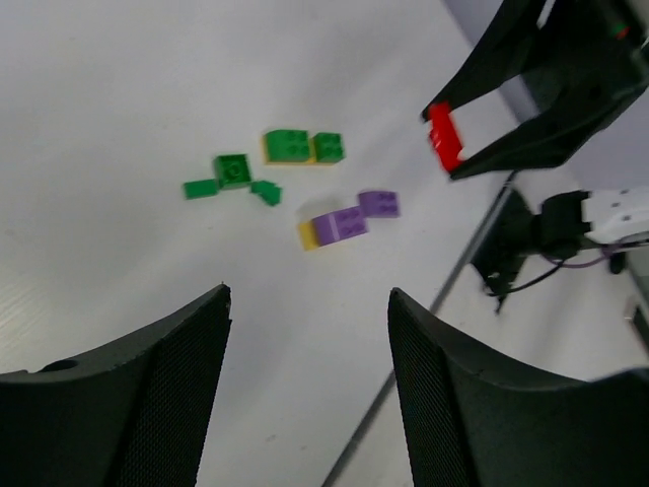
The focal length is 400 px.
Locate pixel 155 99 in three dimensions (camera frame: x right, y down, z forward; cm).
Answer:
(-16.9, -14.8, 39.8)

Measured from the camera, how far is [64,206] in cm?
34.1

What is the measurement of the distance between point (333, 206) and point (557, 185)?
1.811 ft

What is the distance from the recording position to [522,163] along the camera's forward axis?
11.14 inches

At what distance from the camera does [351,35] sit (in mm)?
562

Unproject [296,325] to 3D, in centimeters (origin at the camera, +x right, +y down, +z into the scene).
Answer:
(-3.0, 8.8, 44.2)

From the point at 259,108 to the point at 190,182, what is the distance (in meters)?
0.13

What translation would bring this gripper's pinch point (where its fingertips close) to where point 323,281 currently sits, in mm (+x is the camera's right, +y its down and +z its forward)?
(7, 24, 321)

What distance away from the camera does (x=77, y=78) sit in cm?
36.2

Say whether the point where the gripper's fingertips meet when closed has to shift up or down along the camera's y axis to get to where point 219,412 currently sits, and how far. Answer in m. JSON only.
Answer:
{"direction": "down", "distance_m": 0.144}

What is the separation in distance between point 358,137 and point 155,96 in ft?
0.85

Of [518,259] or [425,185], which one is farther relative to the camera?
[518,259]

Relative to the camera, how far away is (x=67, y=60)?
1.182 ft

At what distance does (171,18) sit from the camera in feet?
1.38

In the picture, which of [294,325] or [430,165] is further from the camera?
[430,165]

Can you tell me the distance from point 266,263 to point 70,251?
0.601 feet

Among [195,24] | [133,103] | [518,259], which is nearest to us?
[133,103]

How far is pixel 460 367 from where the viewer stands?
3.00 inches

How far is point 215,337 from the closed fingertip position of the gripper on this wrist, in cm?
3.7

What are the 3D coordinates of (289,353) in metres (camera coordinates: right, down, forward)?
(-0.037, 0.117, 0.432)

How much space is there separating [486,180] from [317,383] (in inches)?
17.93

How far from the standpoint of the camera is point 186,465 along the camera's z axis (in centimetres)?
10.5

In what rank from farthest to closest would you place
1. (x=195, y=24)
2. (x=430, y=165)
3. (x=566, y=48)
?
(x=430, y=165) > (x=195, y=24) > (x=566, y=48)

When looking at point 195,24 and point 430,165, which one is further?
point 430,165

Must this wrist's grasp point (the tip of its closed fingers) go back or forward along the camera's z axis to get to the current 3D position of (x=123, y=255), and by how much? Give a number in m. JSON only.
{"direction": "forward", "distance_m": 0.211}

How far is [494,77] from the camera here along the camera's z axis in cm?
28.0

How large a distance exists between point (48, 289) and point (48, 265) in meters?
0.02
